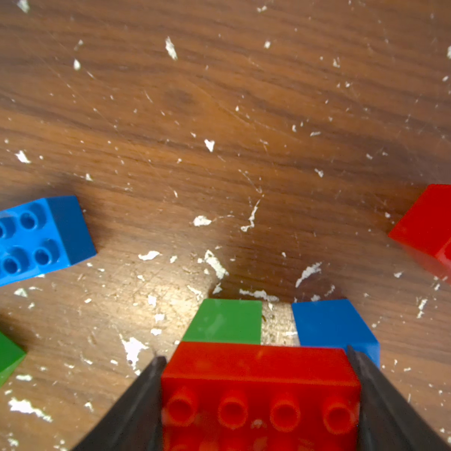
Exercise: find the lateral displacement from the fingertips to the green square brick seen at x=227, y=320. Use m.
Left 0.011 m.
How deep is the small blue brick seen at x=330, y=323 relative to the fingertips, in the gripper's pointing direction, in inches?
0.9 in.
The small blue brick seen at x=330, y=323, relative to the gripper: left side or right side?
Right.
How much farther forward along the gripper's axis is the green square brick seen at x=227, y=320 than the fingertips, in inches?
0.8 in.
